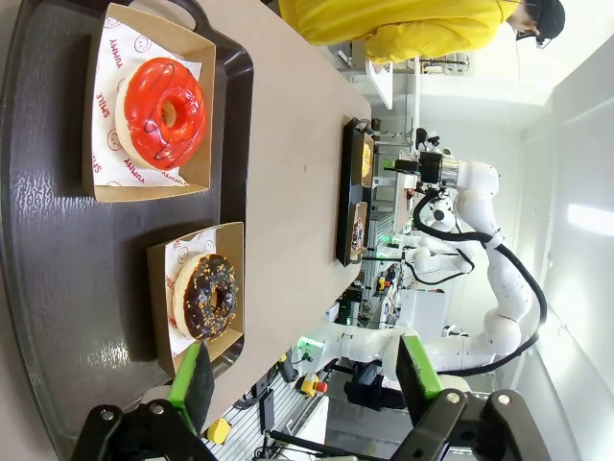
1. what is distance of the spot at pixel [339, 200] to the camera
(Unit: cm) Don't use digits.
eighty-six centimetres
2. Which one is farther, camera-wise: the spot at pixel [15, 201] or the spot at pixel [351, 409]?
the spot at pixel [351, 409]
3. Work out how far the spot at pixel [409, 130] is from the camera's viewpoint. (Unit: cm) Don't use digits.
four hundred five centimetres
4. From where this photo was taken, how far away is the spot at pixel [101, 26]? (Unit: cm) Don't use digits.
eighteen centimetres
5. the spot at pixel [534, 136] or the spot at pixel [187, 262] nearer to camera
the spot at pixel [187, 262]
6. Using depth, how far is the spot at pixel [15, 201] from the spot at pixel [187, 262]? (Unit: cm) Don't use digits.
nineteen centimetres
